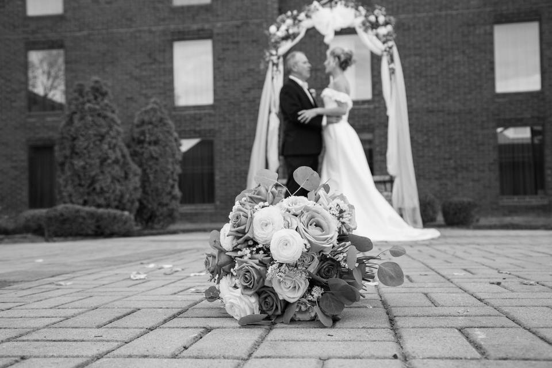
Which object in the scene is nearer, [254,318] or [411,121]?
[254,318]

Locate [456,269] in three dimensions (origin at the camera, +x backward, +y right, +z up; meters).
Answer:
(-4.21, 1.39, -0.66)

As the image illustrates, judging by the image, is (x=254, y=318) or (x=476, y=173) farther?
(x=476, y=173)

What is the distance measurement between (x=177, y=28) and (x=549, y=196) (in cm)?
1122

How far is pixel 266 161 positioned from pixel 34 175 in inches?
313

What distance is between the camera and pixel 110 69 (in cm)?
1595

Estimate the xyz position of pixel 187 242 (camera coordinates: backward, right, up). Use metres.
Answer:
(-8.35, -1.36, -0.90)

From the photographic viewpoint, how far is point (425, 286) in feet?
11.2

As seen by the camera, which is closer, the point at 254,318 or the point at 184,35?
the point at 254,318

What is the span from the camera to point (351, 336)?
2156 mm

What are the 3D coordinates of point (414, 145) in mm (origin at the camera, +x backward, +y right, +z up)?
(-14656, 3717, 1024)

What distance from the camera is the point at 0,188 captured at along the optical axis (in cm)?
1606

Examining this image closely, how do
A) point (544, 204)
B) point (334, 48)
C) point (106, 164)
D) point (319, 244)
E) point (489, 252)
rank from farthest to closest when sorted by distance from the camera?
point (544, 204)
point (106, 164)
point (334, 48)
point (489, 252)
point (319, 244)

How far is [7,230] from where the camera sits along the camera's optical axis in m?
12.3

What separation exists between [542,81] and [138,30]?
11317 mm

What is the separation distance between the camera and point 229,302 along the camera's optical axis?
245 cm

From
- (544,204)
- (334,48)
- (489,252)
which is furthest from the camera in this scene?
(544,204)

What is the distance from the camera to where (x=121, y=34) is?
52.3 ft

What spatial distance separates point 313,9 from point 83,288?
6.67m

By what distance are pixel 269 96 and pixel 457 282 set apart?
231 inches

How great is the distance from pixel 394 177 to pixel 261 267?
719cm

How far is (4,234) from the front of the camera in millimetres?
12344

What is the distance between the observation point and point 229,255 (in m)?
2.59
